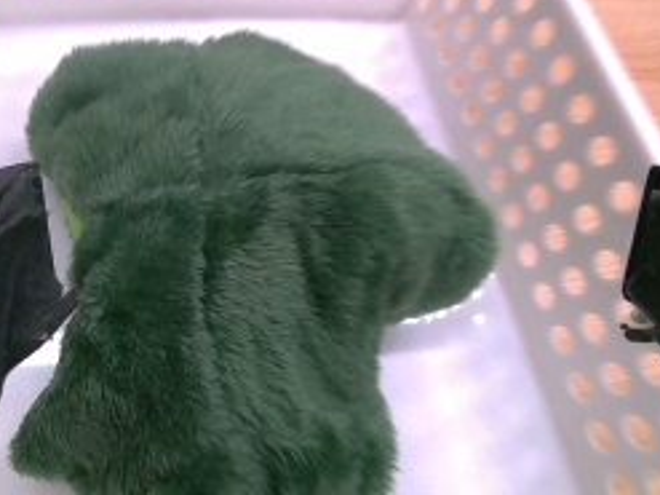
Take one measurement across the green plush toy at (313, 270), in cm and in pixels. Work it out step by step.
Physical size ≈ 11.5 cm
Opposite edges: (74, 258), (483, 279)
Size in the image = sqrt((483 - 74)^2 + (279 - 258)^2) = 410 px
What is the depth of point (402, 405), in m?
0.19
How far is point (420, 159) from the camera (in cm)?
16.2
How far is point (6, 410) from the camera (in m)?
0.17
